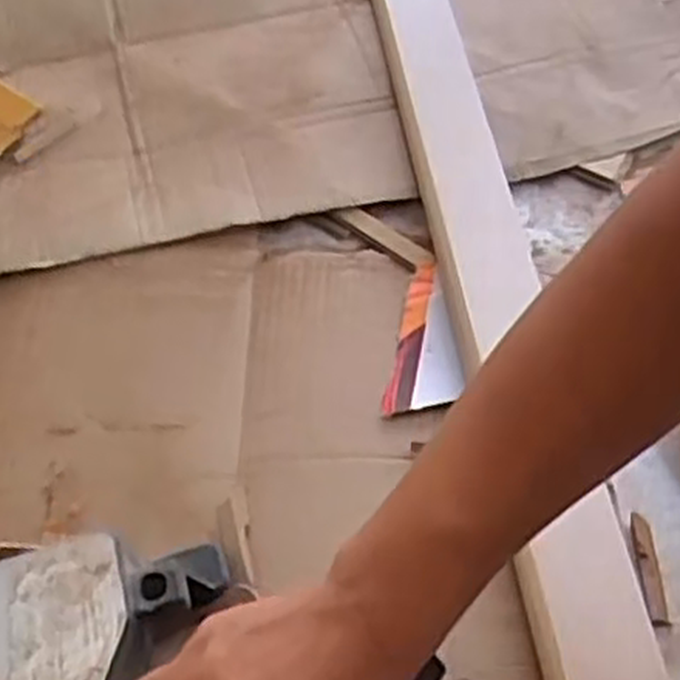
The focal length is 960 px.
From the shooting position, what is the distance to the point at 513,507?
397 millimetres

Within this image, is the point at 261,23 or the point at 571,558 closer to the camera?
the point at 571,558

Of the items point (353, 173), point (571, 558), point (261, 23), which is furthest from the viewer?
point (261, 23)

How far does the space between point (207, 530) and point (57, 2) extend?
0.507 m

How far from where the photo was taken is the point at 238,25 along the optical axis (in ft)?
2.824

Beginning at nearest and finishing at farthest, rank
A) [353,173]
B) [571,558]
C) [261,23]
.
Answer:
[571,558] → [353,173] → [261,23]

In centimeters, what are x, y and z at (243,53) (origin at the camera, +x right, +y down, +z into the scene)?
(-8.1, -24.4, 81.5)

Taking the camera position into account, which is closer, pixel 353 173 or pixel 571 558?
pixel 571 558

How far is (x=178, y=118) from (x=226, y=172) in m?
0.077

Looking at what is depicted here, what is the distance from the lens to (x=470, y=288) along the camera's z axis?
2.224ft

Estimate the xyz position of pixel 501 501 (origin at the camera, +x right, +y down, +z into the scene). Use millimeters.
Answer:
(66, 66, 394)

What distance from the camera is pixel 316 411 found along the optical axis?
659 millimetres

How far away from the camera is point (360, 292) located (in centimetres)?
71.4

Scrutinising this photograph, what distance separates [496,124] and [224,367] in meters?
0.300

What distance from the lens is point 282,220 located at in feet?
2.436

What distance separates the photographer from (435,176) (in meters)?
0.734

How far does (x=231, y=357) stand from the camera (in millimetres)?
696

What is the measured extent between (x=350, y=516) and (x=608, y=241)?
320 mm

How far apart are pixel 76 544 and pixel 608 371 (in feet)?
1.044

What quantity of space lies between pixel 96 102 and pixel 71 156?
0.213ft

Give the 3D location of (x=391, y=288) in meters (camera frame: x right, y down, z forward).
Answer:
(0.039, -0.039, 0.710)

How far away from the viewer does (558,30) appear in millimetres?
813
